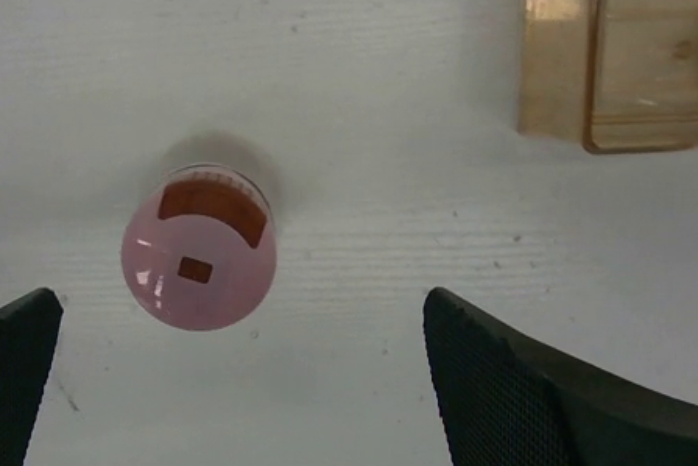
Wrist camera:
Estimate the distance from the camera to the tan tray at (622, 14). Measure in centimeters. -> 27.4
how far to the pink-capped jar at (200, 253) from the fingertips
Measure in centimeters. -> 3.9
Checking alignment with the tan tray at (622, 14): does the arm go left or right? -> right
